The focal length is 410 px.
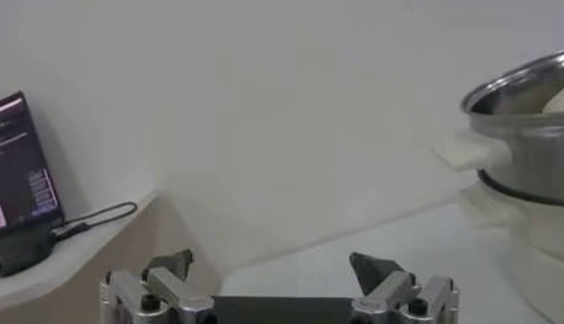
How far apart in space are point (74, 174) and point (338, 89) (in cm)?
53.8

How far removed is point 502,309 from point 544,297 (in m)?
0.067

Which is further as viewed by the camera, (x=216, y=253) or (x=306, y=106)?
(x=216, y=253)

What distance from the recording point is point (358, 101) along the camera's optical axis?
70.3 cm

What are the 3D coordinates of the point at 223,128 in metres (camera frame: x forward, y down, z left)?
(0.736, -0.061, 0.107)

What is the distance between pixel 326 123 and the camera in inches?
28.20

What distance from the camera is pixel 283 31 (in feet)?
2.262

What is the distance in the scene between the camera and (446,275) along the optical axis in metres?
0.539

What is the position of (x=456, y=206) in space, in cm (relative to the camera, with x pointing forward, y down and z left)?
(69.7, 7.4, -29.0)

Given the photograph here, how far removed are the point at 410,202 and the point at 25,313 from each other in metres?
0.841

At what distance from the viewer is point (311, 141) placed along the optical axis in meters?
0.726

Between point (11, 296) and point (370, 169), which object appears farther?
point (370, 169)

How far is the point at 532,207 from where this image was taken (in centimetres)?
34.7

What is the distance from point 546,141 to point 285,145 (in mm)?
460

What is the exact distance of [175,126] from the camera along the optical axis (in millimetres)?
744

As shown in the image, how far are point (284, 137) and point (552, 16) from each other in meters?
0.456

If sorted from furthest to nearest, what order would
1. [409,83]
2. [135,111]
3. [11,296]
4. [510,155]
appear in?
[135,111] > [409,83] > [11,296] > [510,155]

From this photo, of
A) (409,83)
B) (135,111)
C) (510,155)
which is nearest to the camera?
(510,155)

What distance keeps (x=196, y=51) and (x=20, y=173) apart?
0.425 m

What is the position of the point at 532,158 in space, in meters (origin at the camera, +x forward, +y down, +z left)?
(0.330, -0.003, -0.197)

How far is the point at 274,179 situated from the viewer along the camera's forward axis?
29.41 inches

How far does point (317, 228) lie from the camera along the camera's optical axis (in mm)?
758
